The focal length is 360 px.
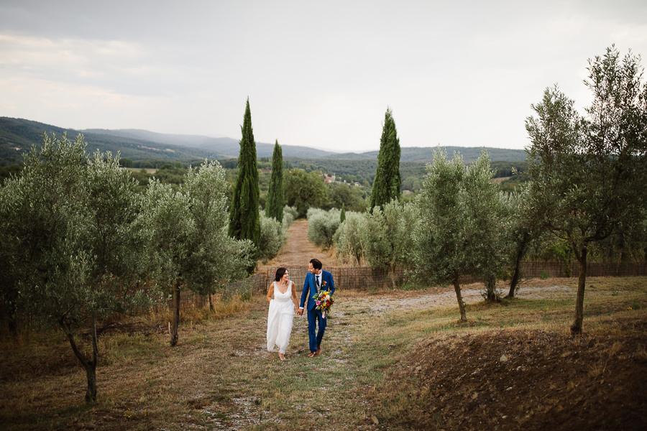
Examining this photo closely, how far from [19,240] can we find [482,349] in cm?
819

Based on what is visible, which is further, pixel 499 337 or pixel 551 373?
pixel 499 337

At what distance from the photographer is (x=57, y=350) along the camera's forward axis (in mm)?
9305

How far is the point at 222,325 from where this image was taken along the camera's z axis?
1248 centimetres

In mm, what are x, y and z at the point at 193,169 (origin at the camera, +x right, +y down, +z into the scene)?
(-4326, -1522, 11984)

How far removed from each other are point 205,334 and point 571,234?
33.2 feet

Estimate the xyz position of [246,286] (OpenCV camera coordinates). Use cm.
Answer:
(-364, 336, 1708)

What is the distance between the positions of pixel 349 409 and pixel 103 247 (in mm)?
5206

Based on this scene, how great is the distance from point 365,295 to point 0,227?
15882 millimetres

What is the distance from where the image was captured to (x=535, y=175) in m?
7.65

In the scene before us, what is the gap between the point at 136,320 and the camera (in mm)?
12578

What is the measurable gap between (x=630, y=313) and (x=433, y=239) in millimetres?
5070

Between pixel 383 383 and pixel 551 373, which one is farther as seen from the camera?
pixel 383 383

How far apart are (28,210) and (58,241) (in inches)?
26.4

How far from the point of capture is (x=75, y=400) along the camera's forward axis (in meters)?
6.20

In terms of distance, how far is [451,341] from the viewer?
7.96 meters

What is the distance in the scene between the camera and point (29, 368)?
26.8ft

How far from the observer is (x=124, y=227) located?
669cm

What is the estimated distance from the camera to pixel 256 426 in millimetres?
5359

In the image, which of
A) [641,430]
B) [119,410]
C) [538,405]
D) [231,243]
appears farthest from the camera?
[231,243]

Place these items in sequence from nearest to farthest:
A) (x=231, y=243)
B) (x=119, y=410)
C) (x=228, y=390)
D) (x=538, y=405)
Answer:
(x=538, y=405) < (x=119, y=410) < (x=228, y=390) < (x=231, y=243)

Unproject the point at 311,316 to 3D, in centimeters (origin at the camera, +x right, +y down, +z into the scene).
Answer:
(-29, 251, 892)

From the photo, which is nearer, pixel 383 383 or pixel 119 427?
pixel 119 427
